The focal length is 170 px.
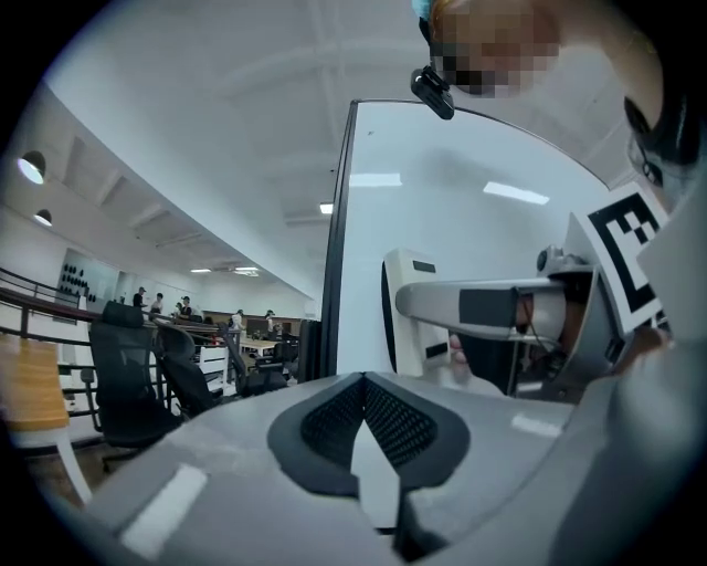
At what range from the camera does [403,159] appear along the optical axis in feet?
0.873

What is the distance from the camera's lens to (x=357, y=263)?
0.236 m

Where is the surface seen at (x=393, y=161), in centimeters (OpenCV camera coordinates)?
(7.3, -23.3, 26.7)

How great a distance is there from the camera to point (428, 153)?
265 millimetres

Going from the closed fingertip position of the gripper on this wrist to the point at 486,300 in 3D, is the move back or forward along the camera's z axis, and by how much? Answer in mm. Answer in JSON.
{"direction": "back", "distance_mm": 23}

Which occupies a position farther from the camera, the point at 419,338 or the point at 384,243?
the point at 384,243

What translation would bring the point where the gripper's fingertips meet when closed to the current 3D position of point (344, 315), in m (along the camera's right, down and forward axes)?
(-0.022, -0.014, 0.108)

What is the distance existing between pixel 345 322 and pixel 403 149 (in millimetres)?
342

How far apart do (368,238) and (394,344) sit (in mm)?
153

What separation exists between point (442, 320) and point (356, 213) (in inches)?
8.18

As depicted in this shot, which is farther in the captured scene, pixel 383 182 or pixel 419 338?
pixel 383 182

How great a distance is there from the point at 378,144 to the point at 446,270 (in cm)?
28.6

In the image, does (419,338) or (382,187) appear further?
(382,187)

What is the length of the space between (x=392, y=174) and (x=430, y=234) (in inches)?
5.25

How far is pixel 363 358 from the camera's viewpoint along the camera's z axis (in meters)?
0.206

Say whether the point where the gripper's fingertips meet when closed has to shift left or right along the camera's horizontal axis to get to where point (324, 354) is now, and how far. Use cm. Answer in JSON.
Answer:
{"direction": "left", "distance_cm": 4.6}

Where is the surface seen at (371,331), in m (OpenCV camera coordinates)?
(0.022, 0.059, 0.214)

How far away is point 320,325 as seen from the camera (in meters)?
0.206

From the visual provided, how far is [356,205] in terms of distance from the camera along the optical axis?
25.5 cm

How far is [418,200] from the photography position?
0.247m

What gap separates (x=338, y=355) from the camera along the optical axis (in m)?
0.205

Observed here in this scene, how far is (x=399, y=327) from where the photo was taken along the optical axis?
0.172 m

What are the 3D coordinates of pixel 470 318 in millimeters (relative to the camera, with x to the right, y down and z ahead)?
(73, 21, 93)

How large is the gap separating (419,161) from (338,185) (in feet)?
0.530

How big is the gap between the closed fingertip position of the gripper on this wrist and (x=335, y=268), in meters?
0.146
